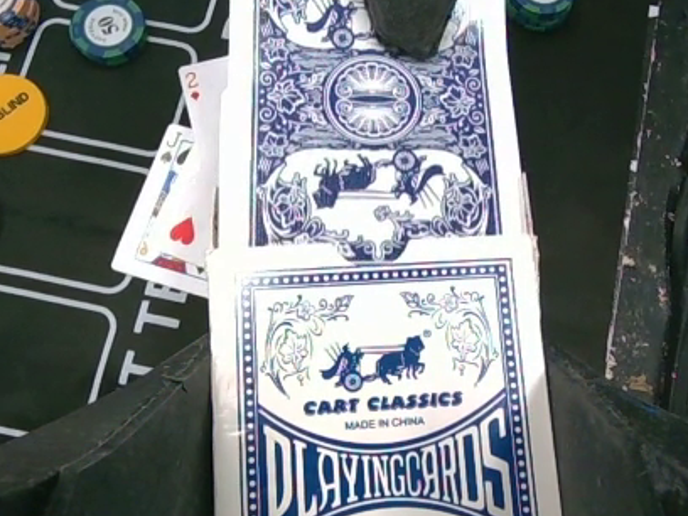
The surface at (169, 208) closer than the surface at (194, 429)? True or false? -> false
Of the surface at (388, 127) and the surface at (125, 408), which sits deeper in the scene? -> the surface at (388, 127)
Depth-wise, which is further back, the surface at (208, 216) or the surface at (424, 398)? -> the surface at (208, 216)
How far does the surface at (388, 127) sit from the surface at (194, 429)? -> 7.2 centimetres
Estimate depth: the surface at (360, 223). -> 13.3 centimetres
Tell me how far it is between the surface at (208, 216) and the surface at (125, 408). -> 27.0 centimetres
